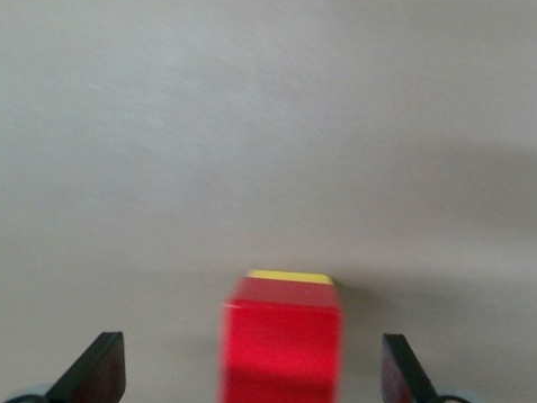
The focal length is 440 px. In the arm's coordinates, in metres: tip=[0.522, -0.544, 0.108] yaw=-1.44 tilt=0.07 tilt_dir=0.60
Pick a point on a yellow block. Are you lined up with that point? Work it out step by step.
Yellow block: at (274, 275)
Going straight down, the gripper lands at: (259, 319)
Offset right in the picture ≈ 0.002 m
Offset up in the picture ≈ 0.001 m
Picture right, in the arm's axes = (cos(yaw), sin(yaw)) = (cos(-1.44), sin(-1.44)) = (0.130, -0.991)
Picture up, in the arm's axes = (-sin(yaw), cos(yaw)) = (0.991, 0.130)
Move = offset right · picture right + offset up · picture up = 0.002 · (0.130, -0.991) + 0.001 · (0.991, 0.130) = (0.001, -0.002) m
Goal = tip + move = (0.522, -0.544) + (0.001, -0.002) = (0.523, -0.546) m
Distance to move = √(0.001² + (-0.002)²) = 0.002 m
Lined up (within 0.02 m)? 0.002 < 0.02, so yes
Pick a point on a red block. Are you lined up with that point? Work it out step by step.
Red block: at (282, 324)
Going straight down, the gripper lands at: (259, 319)
Offset right in the picture ≈ 0.010 m
Offset up in the picture ≈ -0.002 m
Picture right, in the arm's axes = (cos(yaw), sin(yaw)) = (cos(-1.44), sin(-1.44)) = (0.130, -0.991)
Picture up, in the arm's axes = (-sin(yaw), cos(yaw)) = (0.991, 0.130)
Move = offset right · picture right + offset up · picture up = 0.010 · (0.130, -0.991) + (-0.002) · (0.991, 0.130) = (-0.001, -0.010) m
Goal = tip + move = (0.522, -0.544) + (-0.001, -0.010) = (0.521, -0.554) m
Distance to move = √((-0.001)² + (-0.010)²) = 0.010 m
Lined up (within 0.02 m)? 0.010 < 0.02, so yes
